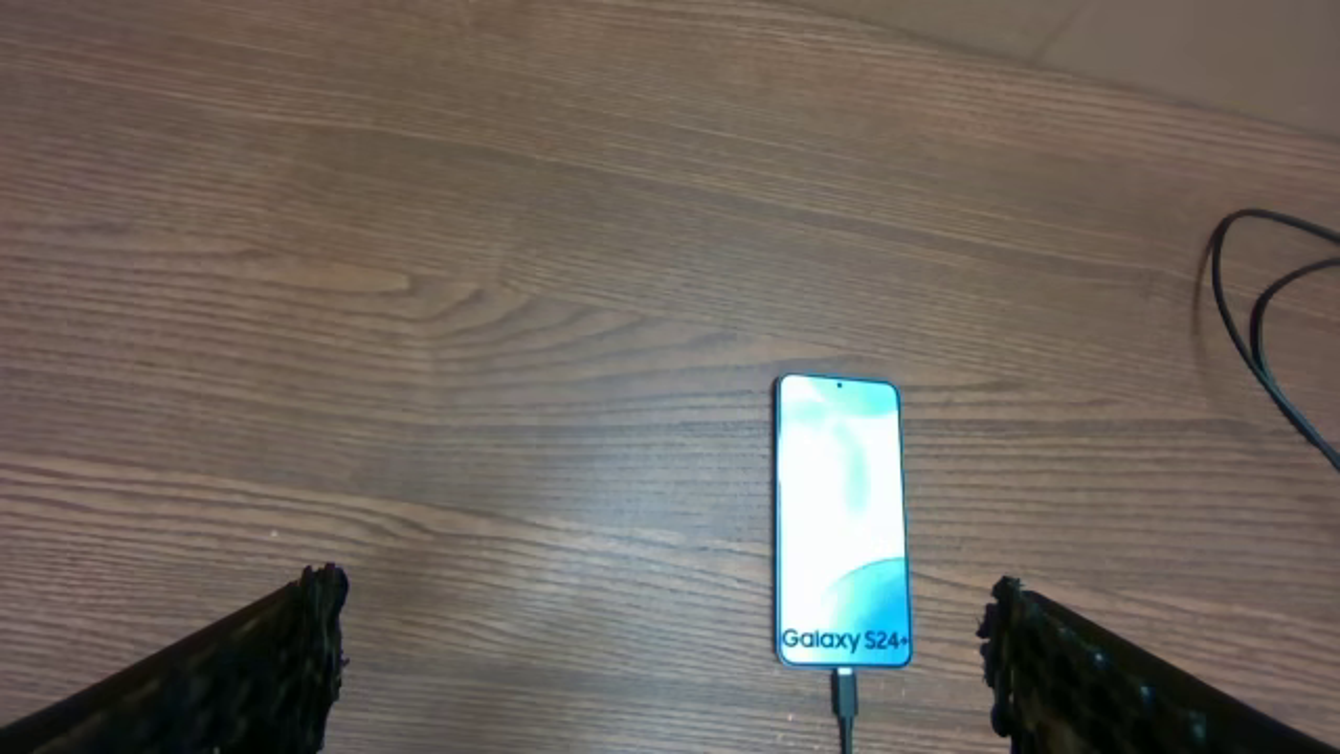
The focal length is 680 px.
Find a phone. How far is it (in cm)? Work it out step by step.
Position in the image: (844, 574)
Endpoints: (843, 378), (843, 664)
Span in pixels = 664 - 378 = 286 px
Physical span ~ 15.5 cm
Distance from the camera = focal length * physical span / span in pixels = 680 * 15.5 / 286 = 36.9 cm
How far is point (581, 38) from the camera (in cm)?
44.0
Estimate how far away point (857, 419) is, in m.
0.39
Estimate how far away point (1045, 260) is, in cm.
45.8
